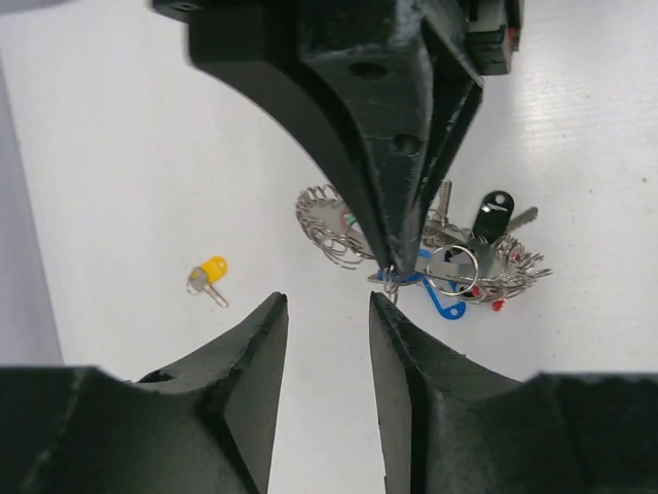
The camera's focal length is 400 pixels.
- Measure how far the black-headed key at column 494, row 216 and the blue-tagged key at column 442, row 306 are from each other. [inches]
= 3.2
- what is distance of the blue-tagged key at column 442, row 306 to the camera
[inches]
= 12.6
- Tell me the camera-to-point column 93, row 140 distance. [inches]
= 17.8
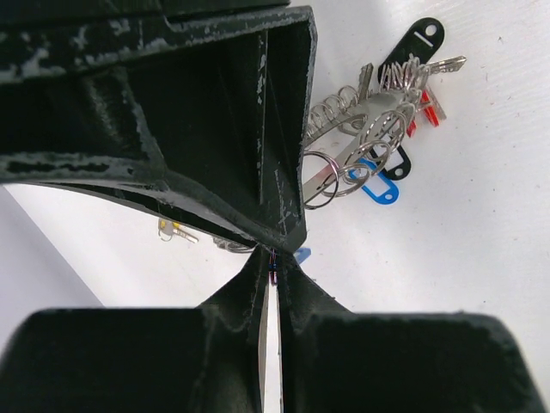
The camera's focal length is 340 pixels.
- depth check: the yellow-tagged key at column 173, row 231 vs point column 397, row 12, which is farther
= yellow-tagged key at column 173, row 231
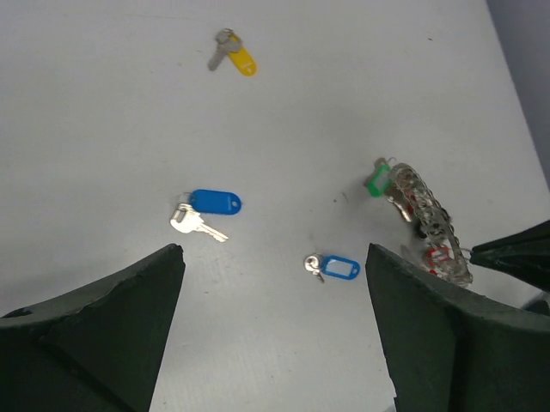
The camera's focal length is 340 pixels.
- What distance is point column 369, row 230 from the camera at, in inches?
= 15.5
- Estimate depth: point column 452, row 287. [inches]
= 3.6
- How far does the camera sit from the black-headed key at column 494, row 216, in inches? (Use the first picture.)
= 11.5
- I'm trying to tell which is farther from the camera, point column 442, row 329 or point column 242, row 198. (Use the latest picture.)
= point column 242, row 198
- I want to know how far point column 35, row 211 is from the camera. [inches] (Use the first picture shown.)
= 20.6
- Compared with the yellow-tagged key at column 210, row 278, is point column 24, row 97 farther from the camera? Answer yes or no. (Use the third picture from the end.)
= Yes.
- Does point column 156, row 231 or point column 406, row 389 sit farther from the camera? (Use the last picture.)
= point column 156, row 231
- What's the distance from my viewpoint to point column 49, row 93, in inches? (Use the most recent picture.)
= 10.3
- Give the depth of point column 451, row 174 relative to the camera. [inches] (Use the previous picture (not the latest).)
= 9.8
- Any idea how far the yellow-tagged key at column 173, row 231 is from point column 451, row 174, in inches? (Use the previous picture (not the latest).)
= 11.9
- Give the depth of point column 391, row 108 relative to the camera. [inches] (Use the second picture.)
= 9.1
